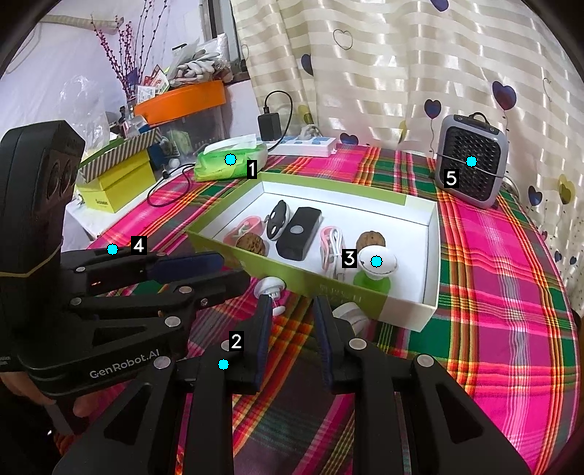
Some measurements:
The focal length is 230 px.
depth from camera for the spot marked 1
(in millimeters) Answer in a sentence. The spot marked 1 lies at roughly 395 millimeters from the camera.
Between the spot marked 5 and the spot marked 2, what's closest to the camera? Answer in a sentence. Between the spot marked 5 and the spot marked 2, the one closer to the camera is the spot marked 2.
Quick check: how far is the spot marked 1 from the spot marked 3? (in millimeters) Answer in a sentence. The distance of the spot marked 1 from the spot marked 3 is about 342 millimeters.
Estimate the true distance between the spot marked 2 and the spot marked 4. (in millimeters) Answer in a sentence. Going straight from the spot marked 2 to the spot marked 4 covers 133 millimeters.
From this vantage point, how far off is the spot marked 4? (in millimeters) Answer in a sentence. Along the camera's viewing axis, the spot marked 4 is 130 millimeters out.
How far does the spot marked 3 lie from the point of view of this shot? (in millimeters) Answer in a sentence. The spot marked 3 is at a depth of 165 millimeters.
